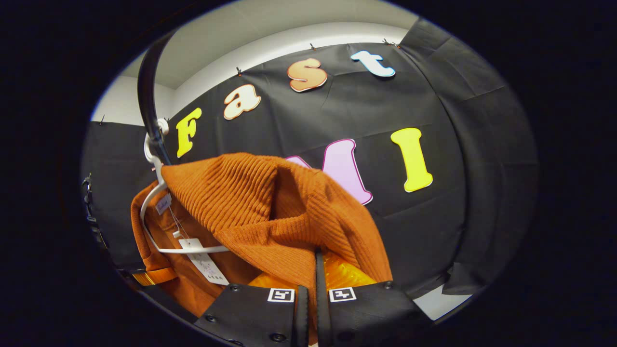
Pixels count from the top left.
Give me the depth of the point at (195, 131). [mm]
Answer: 695
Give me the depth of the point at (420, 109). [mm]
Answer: 529
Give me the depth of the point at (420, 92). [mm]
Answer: 527
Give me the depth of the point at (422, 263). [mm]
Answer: 496
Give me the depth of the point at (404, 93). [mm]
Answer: 542
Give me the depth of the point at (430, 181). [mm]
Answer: 512
